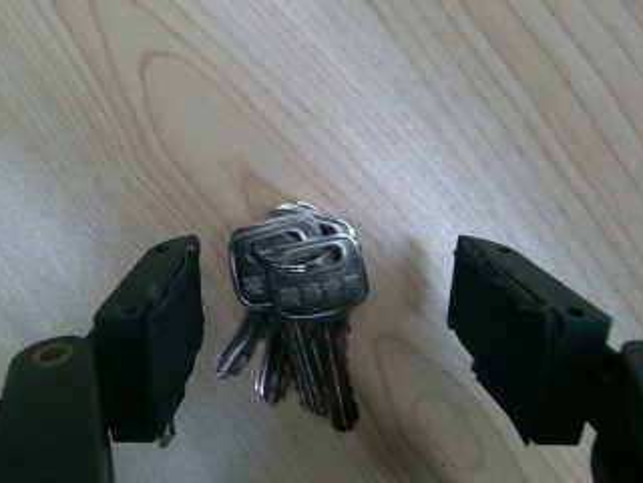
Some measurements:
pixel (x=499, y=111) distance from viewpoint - 12.2 centimeters.
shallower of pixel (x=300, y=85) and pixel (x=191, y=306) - Pixel (x=191, y=306).
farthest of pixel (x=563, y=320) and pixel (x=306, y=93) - Pixel (x=306, y=93).
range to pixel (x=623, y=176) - 12.5 centimeters.
